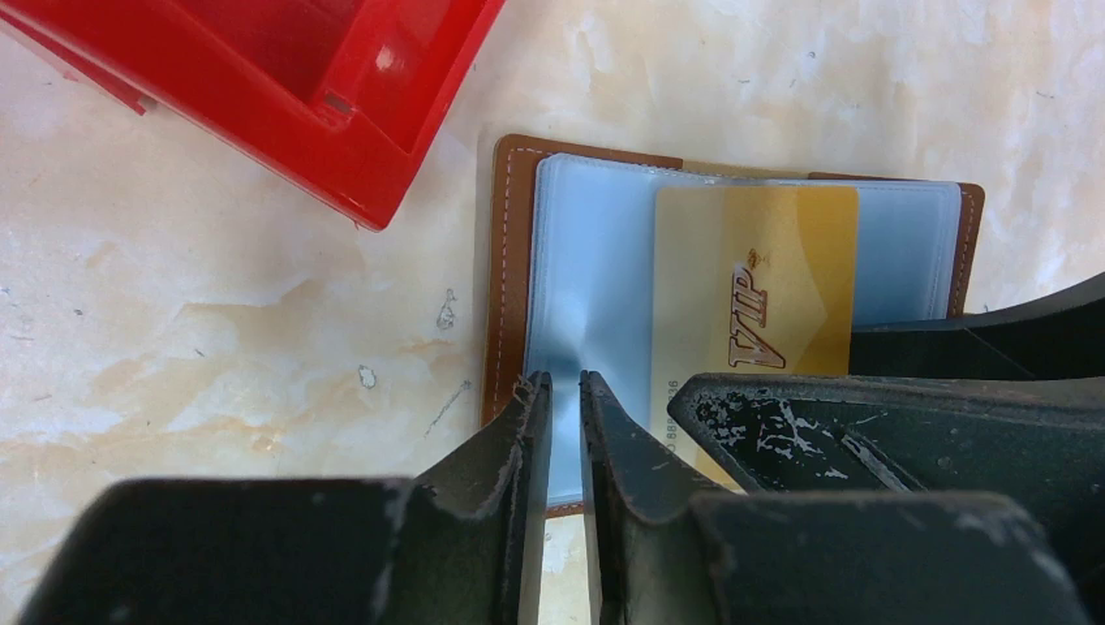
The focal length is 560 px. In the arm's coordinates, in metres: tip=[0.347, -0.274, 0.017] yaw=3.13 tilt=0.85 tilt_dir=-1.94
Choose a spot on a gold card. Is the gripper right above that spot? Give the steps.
Gold card: at (753, 270)
Going straight down, the gripper lands at: (560, 384)
Error right in the picture ≈ 0.053 m
Error up in the picture ≈ 0.031 m
Picture right, in the arm's axes = (cos(yaw), sin(yaw)) = (cos(3.13), sin(3.13)) = (-1.000, 0.012)
Picture up, in the arm's axes = (-sin(yaw), cos(yaw)) = (-0.012, -1.000)
Move = error right × picture right + error up × picture up = 0.053 × (-1.000, 0.012) + 0.031 × (-0.012, -1.000) = (-0.053, -0.030) m
Goal = tip + move = (0.347, -0.274) + (-0.053, -0.030) = (0.294, -0.304) m
Distance to move = √((-0.053)² + (-0.030)²) = 0.061 m
Lined up (within 0.02 m)? 0.061 ≥ 0.02, so no
